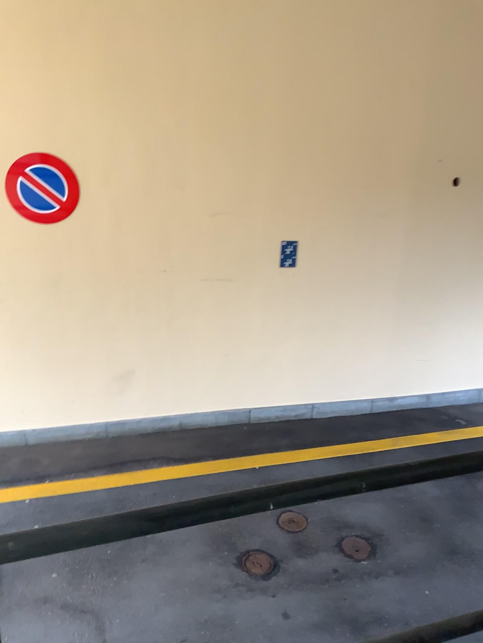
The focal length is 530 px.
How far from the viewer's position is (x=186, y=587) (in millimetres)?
3021

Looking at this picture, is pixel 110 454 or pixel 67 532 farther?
pixel 110 454

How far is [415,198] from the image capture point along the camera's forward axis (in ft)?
15.0

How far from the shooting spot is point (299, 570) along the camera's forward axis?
3186 millimetres

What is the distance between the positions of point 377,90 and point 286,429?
2.93 metres

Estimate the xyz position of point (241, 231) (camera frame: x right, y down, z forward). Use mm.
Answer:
(8, -672, 4285)

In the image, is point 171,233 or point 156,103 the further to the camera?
point 171,233

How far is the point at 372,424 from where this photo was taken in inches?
191

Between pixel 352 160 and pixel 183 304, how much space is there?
70.8 inches

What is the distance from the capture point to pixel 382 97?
166 inches

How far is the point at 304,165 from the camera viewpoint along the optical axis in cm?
423

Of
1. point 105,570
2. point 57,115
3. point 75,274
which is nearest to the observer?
point 105,570

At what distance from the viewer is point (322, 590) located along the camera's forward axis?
10.0 ft

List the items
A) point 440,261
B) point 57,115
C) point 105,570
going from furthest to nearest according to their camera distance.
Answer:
point 440,261, point 57,115, point 105,570

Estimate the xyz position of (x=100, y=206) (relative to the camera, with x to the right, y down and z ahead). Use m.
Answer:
(-1.04, -0.80, 3.94)

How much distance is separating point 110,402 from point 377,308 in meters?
2.47

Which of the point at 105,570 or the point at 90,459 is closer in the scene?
the point at 105,570

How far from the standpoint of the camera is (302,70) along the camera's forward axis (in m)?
4.00

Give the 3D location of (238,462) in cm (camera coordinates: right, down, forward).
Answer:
(-1, 121, 436)

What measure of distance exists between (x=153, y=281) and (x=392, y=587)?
2.68m

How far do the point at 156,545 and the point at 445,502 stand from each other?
2.10 metres

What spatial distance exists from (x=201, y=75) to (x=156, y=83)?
33 cm

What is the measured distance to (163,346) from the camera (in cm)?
442
